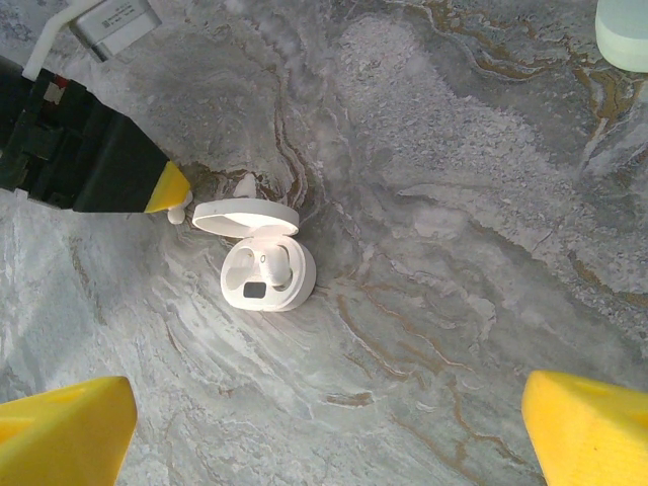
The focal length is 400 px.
- checking depth order, the surface at (550,229) or the case located at (268,274) nearer the camera?
- The surface at (550,229), by the look of it.
- what's the real distance the surface at (550,229) to the loose earbud located at (177,215)
- roughly 238 mm
- Check if the surface at (497,429) is closer to camera than the loose earbud located at (177,215). Write 1 for yes and 0 for no.
- 1
- Tell me how far it is between the case located at (268,274) and the surface at (497,429).
- It's about 121 mm.
- The surface at (248,174) vs the surface at (422,239), which is nearer the lens?
- Looks like the surface at (422,239).
